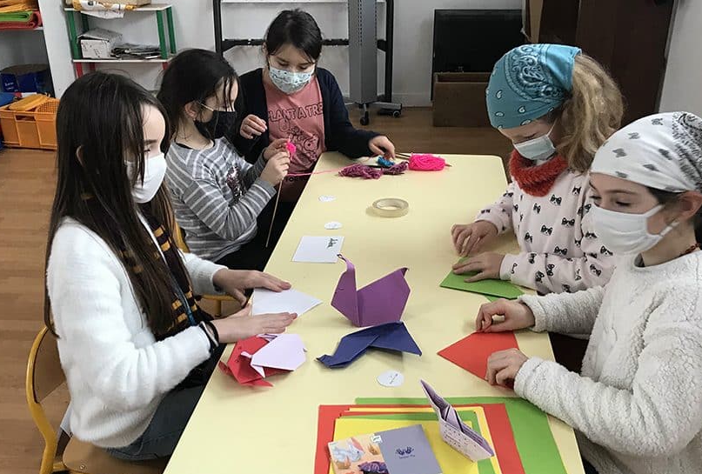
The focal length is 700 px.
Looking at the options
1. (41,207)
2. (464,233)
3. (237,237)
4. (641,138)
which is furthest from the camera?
(41,207)

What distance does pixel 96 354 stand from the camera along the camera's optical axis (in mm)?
1164

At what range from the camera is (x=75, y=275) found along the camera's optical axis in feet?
3.85

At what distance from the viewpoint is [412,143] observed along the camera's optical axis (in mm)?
4370

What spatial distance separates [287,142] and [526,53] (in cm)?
88

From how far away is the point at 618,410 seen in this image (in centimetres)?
103

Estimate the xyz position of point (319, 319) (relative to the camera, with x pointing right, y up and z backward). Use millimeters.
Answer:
(-60, -159, -1348)

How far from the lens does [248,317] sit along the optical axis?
1334 millimetres

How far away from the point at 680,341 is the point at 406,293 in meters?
0.50

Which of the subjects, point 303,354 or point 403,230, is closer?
point 303,354

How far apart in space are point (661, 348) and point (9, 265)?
2.87 meters

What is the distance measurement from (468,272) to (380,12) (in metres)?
3.81

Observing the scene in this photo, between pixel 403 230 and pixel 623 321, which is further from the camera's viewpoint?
pixel 403 230

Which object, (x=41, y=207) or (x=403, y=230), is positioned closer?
(x=403, y=230)

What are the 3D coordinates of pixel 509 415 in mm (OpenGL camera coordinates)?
(245, -276, -1084)

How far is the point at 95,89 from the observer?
1244 mm

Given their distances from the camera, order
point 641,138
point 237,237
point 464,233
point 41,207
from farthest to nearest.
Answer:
point 41,207, point 237,237, point 464,233, point 641,138

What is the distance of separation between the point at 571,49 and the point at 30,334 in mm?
2135

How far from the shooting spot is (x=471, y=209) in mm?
1860

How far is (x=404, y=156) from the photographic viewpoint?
224 centimetres

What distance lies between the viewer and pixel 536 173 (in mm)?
1561

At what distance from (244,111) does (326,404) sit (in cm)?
145

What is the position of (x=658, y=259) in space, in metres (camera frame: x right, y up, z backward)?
(0.49, -0.04, -1.13)
